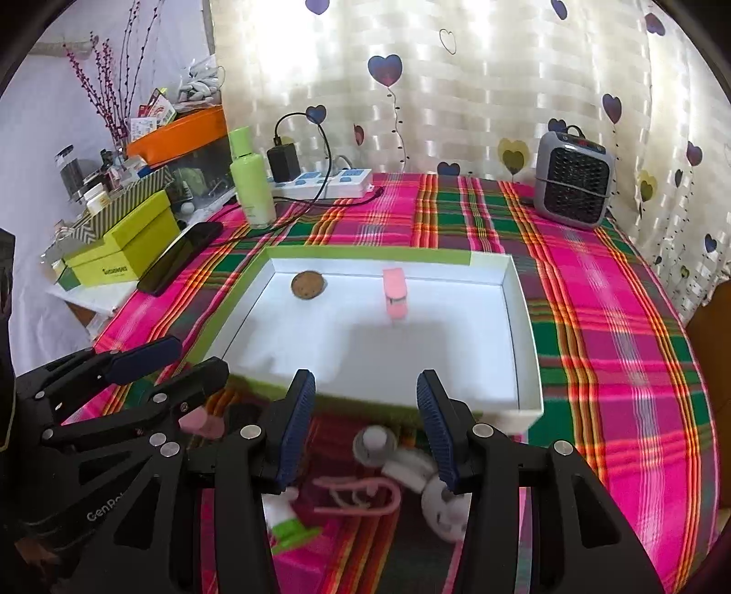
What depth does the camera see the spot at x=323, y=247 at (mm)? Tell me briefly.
260 mm from the camera.
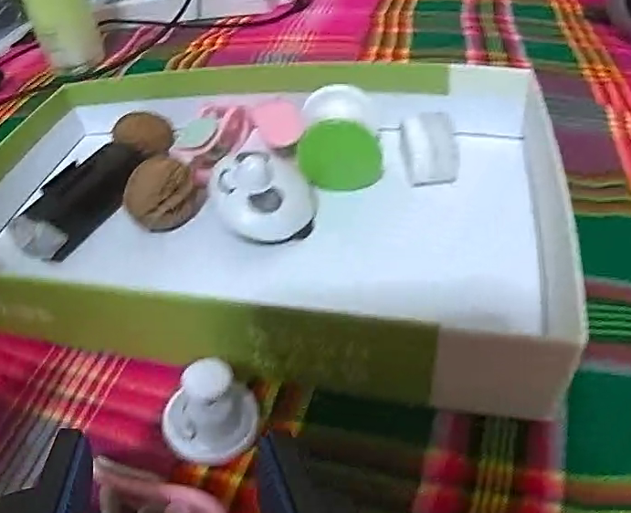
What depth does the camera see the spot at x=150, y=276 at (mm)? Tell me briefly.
206 mm from the camera.
